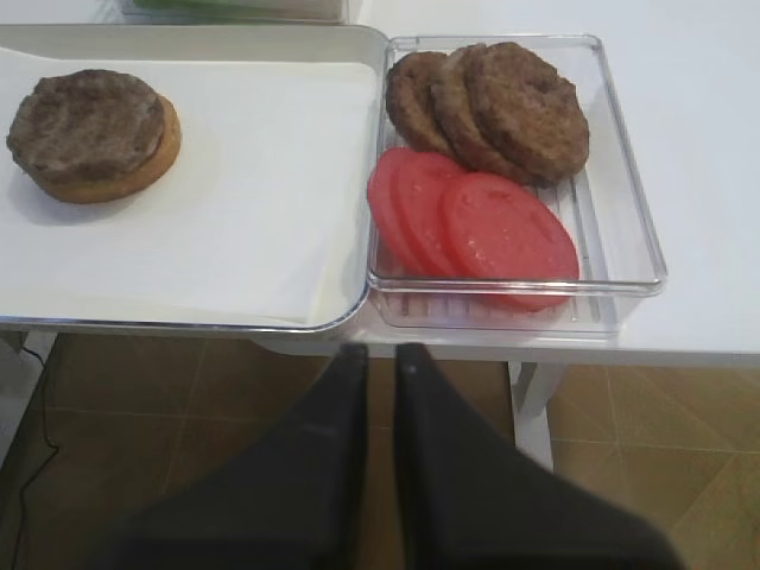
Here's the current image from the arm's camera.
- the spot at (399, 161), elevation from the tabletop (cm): 5.6
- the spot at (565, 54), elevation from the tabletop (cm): 4.3
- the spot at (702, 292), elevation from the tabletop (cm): 0.0
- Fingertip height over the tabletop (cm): 15.2
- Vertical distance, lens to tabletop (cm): 26.6
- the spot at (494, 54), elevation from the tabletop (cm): 6.5
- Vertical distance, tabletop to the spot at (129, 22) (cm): 2.0
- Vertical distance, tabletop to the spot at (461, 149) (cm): 4.3
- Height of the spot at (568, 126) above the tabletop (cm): 2.7
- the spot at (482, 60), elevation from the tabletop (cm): 6.7
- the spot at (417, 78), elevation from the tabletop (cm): 5.6
